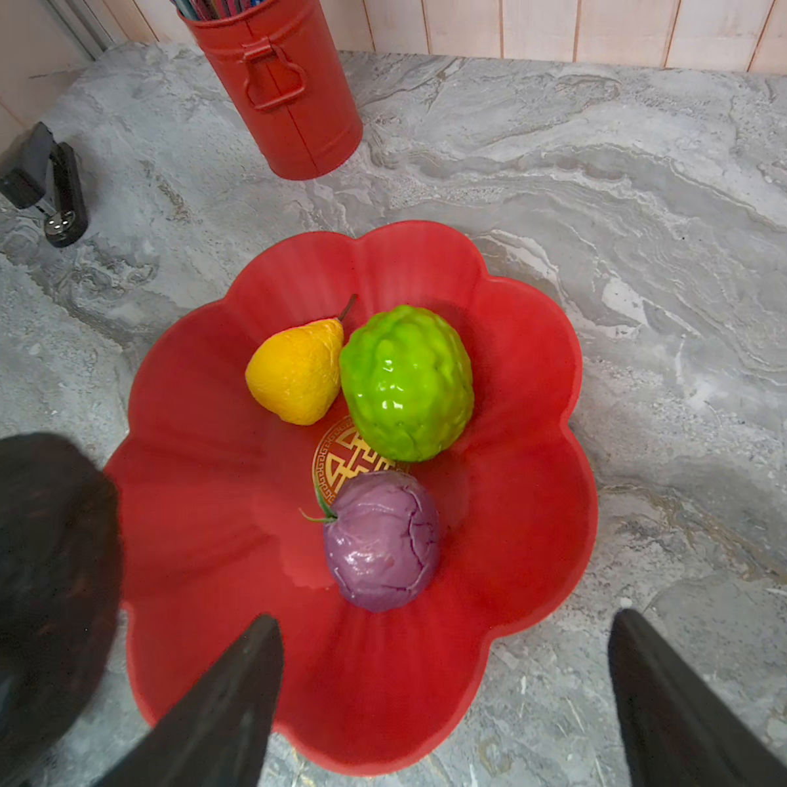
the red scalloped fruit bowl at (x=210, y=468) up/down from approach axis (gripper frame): 69 millimeters down
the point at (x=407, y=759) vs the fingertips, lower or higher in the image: lower
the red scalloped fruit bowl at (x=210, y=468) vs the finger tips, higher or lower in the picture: higher
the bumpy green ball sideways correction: 15 millimeters to the left
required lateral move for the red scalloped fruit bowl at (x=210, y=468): left
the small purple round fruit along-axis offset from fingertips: 83 millimeters
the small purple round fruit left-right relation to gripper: left
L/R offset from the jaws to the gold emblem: 53 millimeters to the left
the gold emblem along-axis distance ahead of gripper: 155 millimeters
